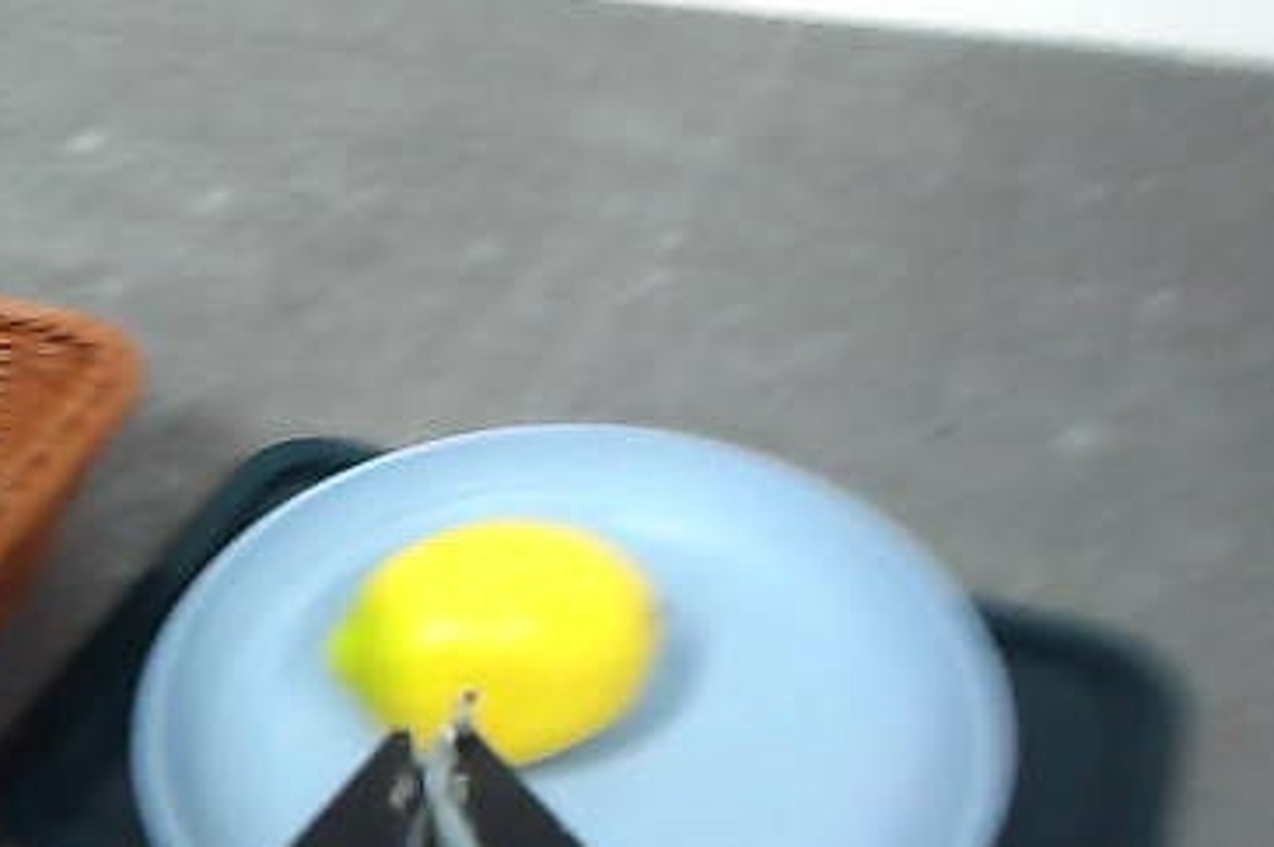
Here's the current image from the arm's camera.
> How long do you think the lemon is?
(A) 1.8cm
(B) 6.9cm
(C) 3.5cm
(B) 6.9cm
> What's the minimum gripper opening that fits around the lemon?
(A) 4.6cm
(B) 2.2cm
(A) 4.6cm
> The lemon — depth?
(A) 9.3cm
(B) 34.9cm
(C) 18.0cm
(B) 34.9cm
